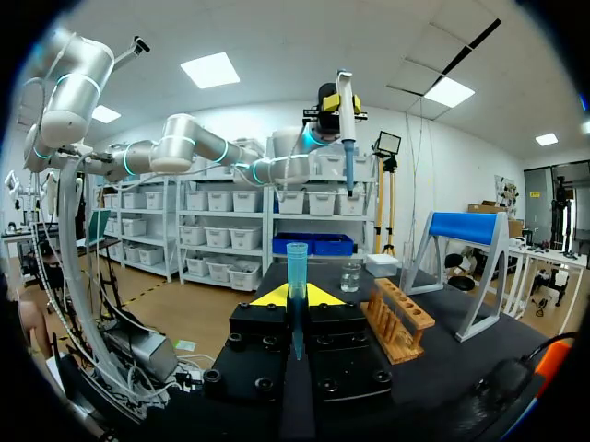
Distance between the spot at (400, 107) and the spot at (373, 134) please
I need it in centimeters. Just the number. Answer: 70.7
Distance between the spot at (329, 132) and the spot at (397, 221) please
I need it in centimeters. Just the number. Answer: 247.4
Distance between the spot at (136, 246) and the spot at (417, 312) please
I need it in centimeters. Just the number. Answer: 349.5
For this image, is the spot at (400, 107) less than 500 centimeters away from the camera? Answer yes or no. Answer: Yes.
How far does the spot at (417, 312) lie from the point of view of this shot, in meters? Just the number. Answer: 0.276
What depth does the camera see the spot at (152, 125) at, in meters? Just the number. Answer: 2.633
